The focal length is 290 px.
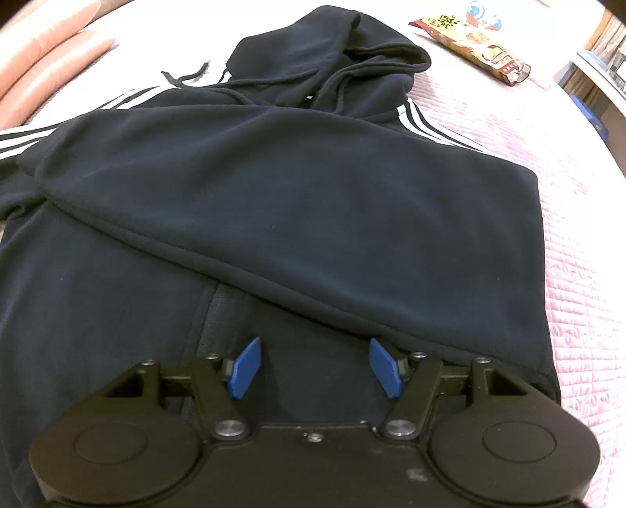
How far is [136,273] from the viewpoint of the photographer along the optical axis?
0.148 m

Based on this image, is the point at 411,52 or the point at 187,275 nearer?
the point at 187,275

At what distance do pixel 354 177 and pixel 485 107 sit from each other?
0.322 meters

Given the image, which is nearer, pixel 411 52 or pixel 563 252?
pixel 563 252

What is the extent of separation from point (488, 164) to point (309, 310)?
188 millimetres

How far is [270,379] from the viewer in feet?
0.440

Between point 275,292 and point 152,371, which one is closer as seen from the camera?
point 152,371

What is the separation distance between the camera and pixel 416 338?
0.139 metres

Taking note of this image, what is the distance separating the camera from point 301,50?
268mm

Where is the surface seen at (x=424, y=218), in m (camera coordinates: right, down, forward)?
(0.067, -0.034, 0.170)

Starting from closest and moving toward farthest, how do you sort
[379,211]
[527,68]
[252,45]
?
[379,211] → [252,45] → [527,68]

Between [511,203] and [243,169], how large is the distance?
7.97 inches

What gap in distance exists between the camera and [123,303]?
0.456ft

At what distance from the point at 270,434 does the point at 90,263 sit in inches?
6.69

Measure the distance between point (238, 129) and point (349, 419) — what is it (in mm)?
195

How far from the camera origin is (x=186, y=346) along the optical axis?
5.17 inches

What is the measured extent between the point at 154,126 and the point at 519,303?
0.300 m

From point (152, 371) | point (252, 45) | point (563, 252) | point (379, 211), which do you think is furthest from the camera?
point (252, 45)

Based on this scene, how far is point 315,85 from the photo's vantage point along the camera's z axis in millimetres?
245

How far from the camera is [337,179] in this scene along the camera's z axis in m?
0.179

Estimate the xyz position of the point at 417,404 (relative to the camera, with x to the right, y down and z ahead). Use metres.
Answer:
(0.025, 0.033, 0.064)

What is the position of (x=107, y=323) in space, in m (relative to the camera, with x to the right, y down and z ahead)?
(-0.119, 0.029, 0.132)

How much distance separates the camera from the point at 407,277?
15.6cm
